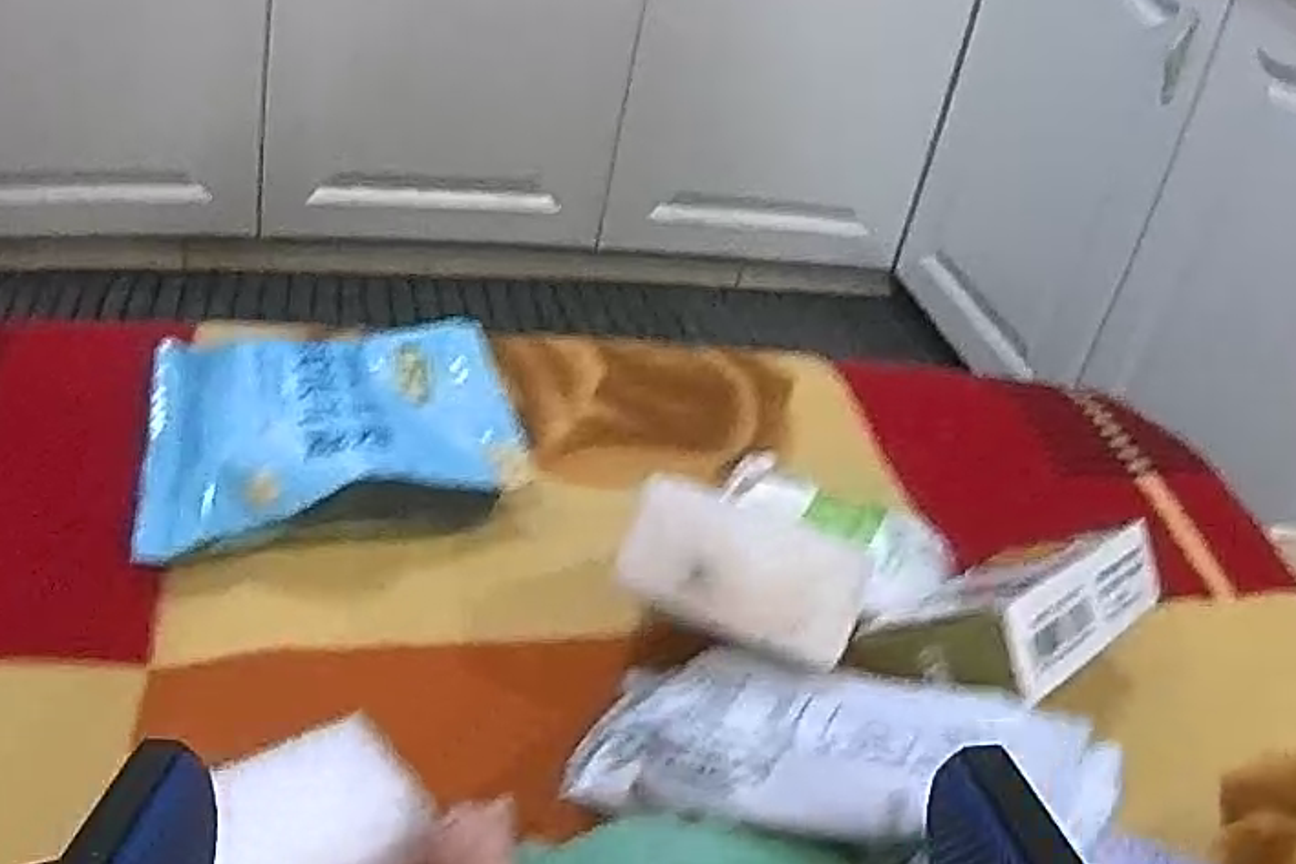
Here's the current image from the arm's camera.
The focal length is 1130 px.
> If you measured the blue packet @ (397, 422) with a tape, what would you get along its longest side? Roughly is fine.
About 5 inches.
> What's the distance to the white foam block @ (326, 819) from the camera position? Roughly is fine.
Roughly 9 inches from the viewpoint.
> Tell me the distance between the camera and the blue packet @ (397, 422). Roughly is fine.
The depth is 13 inches.
